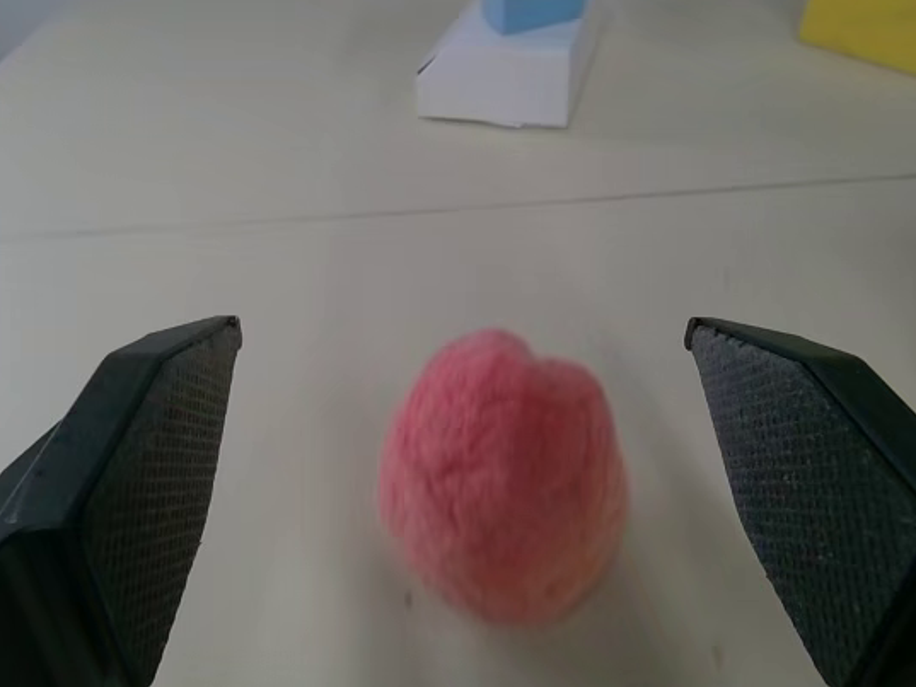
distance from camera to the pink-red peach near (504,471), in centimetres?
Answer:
13.4
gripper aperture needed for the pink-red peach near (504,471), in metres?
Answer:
0.056
